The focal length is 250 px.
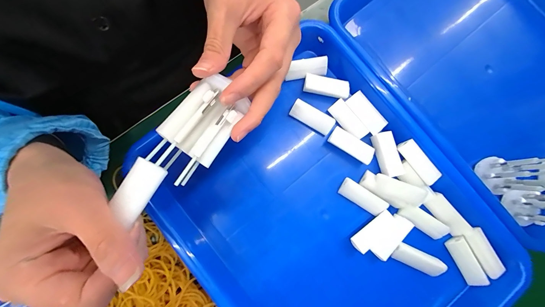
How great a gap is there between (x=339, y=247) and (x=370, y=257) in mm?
33

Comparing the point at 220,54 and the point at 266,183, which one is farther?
the point at 266,183

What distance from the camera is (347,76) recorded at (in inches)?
10.14

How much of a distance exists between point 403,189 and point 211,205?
18.6 cm

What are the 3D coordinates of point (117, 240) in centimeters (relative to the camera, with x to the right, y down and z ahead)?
(-7.7, 4.3, 12.3)

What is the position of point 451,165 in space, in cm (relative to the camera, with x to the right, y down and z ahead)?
(17.3, 1.2, 23.9)

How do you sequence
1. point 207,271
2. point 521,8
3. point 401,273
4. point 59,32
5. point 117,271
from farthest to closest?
point 521,8 > point 401,273 > point 207,271 > point 59,32 > point 117,271

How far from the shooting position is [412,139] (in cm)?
24.2

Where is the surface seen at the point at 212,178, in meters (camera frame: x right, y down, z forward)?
(-0.060, 0.025, 0.249)

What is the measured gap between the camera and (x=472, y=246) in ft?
0.792

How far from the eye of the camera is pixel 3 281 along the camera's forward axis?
11.7 centimetres

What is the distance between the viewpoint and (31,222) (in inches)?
5.05

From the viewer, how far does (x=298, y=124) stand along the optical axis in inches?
10.25

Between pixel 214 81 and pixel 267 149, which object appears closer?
pixel 214 81

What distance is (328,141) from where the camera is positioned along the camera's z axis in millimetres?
259

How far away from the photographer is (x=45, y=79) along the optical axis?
7.41 inches

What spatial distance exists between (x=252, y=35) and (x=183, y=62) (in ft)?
0.370

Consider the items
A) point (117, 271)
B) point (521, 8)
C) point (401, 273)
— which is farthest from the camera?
point (521, 8)

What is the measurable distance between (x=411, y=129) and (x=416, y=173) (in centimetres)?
4.3

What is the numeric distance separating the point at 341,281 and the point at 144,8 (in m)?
0.285

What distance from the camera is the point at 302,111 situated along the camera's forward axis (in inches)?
9.93

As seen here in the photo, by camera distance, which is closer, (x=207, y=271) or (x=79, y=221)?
(x=79, y=221)

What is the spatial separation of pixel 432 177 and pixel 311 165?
0.382 feet
